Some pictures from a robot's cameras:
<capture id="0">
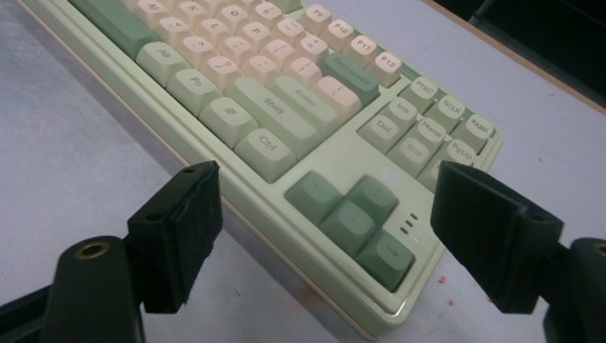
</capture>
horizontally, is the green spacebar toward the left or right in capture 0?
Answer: left
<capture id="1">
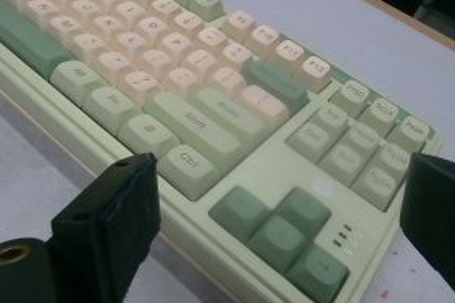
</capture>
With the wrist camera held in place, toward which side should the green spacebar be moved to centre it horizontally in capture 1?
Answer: right
